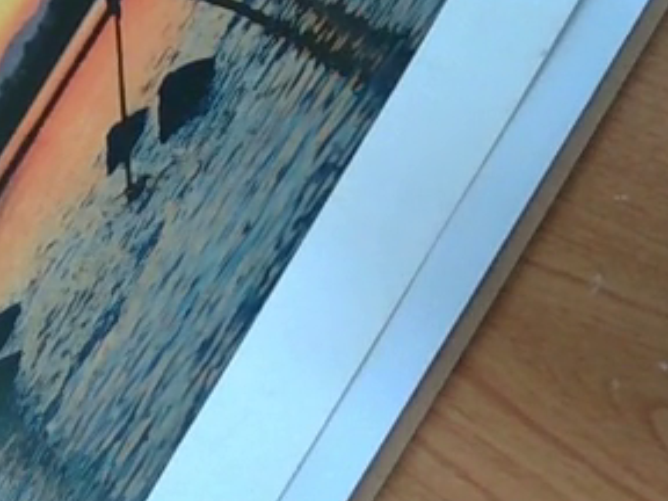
How long would a straight line from the spot at pixel (82, 462) to the spot at pixel (439, 427) be?
(1) 17.0 centimeters
(2) 8.2 centimeters
(3) 35.0 centimeters
-> (2)
camera to the spot at pixel (77, 272) distance pls
(1) 40.5 centimeters
(2) 76.4 centimeters
(3) 21.5 centimeters
(4) 144.0 centimeters
-> (3)
Estimate how far the spot at pixel (381, 492) lies from the spot at pixel (77, 272) in the physical scene.
(1) 8.8 centimeters
(2) 5.0 centimeters
-> (1)
Estimate the camera's range to the spot at pixel (256, 89).
(1) 12.3 centimeters
(2) 37.4 centimeters
(3) 65.1 centimeters
(4) 21.5 centimeters
-> (4)
The spot at pixel (256, 89) to the spot at pixel (156, 121), how far?
(1) 2.6 centimeters
(2) 1.2 centimeters
-> (1)
Is the spot at pixel (82, 462) less than 11 centimeters out from the lens?
(1) No
(2) Yes
-> (1)
